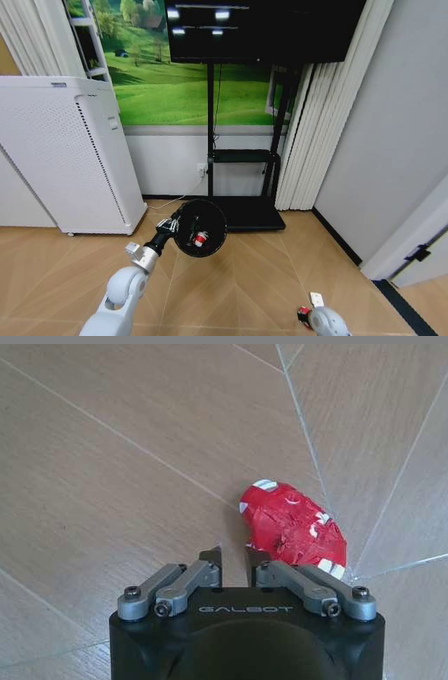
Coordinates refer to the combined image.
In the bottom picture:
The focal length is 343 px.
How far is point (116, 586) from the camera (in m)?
0.26
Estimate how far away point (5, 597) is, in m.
0.25
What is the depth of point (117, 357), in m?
0.32
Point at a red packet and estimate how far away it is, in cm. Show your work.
Position in the image: (293, 527)
Endpoints: (238, 509), (345, 541)
Apparent size = √((345 - 238)² + (541 - 509)²) = 112 px
True size ≈ 8.5 cm
Depth = focal length · true size / apparent size = 343 · 8.5 / 112 = 26.0 cm
